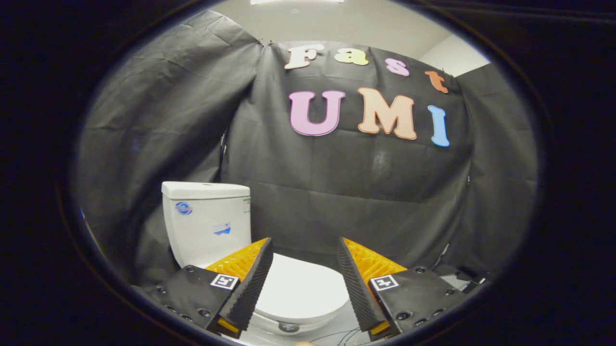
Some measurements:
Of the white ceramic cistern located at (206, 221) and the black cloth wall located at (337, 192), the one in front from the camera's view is the white ceramic cistern.
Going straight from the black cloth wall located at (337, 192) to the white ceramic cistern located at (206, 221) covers 23.0 inches.
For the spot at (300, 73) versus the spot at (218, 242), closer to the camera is the spot at (218, 242).
